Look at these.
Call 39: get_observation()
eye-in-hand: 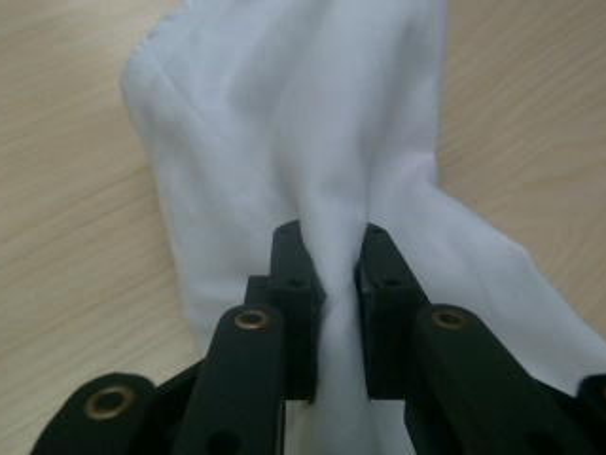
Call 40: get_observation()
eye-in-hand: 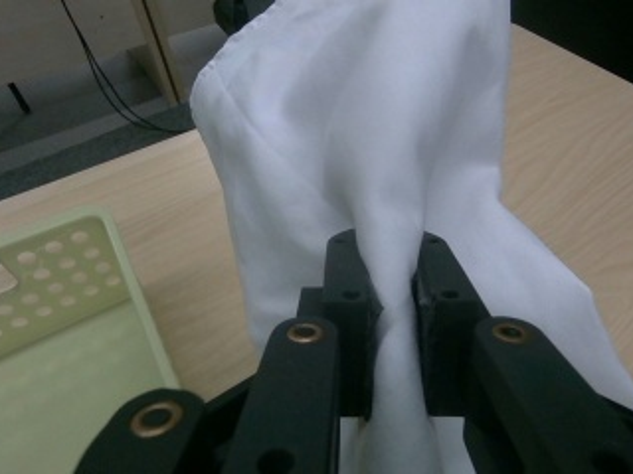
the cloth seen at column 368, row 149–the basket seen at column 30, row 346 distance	0.31m
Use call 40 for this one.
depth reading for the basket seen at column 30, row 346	0.30m
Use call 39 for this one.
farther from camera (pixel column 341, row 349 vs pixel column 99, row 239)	pixel column 99, row 239
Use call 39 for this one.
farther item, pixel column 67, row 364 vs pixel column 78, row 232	pixel column 78, row 232
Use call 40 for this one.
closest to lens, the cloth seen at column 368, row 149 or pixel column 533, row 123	the cloth seen at column 368, row 149
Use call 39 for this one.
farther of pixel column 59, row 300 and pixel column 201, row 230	pixel column 59, row 300
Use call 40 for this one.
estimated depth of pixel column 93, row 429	0.27m
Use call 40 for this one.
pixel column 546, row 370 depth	0.06m
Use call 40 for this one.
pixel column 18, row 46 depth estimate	1.22m
